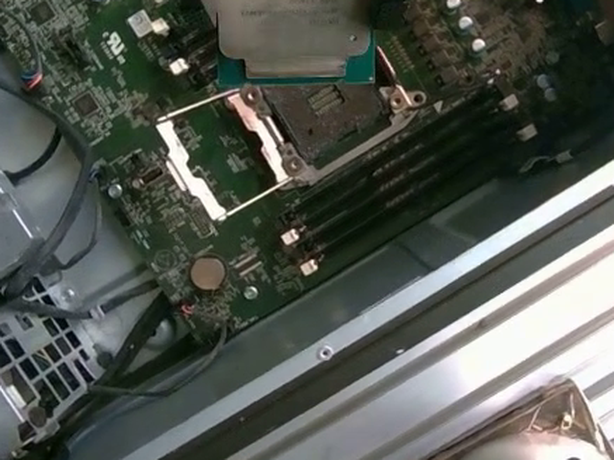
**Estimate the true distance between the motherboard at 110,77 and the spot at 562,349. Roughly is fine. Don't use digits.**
thirty-three centimetres

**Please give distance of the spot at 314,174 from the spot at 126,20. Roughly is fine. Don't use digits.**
fourteen centimetres

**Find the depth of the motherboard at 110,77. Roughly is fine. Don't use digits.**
thirty-three centimetres

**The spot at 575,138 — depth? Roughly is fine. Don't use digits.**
thirty-one centimetres

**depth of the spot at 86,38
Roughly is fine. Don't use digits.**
thirty-three centimetres

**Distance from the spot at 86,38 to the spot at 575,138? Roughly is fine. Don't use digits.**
twenty-nine centimetres

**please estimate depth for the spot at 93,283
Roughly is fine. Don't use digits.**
thirty-five centimetres

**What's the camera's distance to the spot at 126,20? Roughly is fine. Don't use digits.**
thirty-three centimetres

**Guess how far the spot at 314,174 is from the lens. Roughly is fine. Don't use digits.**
thirty-three centimetres

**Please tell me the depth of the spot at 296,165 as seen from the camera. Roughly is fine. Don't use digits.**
thirty-two centimetres

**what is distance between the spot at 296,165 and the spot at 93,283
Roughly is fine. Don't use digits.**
fifteen centimetres

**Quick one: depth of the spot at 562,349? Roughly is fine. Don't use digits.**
thirty-six centimetres

